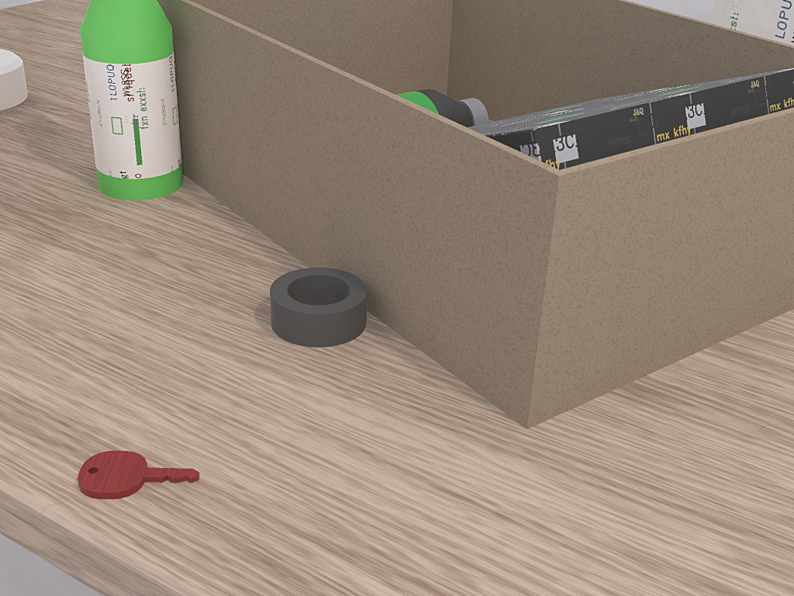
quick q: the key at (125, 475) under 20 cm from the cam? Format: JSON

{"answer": false}

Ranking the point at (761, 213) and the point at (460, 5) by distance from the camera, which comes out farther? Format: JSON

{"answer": "point at (460, 5)"}

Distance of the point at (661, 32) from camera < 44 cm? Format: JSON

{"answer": false}

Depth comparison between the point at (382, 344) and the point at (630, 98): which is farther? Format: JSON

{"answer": "point at (630, 98)"}

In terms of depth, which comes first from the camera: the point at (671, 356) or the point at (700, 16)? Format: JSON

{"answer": "point at (671, 356)"}

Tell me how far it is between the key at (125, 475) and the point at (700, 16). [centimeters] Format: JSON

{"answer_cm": 382.5}

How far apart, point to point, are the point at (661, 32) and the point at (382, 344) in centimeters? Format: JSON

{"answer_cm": 29.8}

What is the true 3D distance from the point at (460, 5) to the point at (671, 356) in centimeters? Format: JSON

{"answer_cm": 40.7}

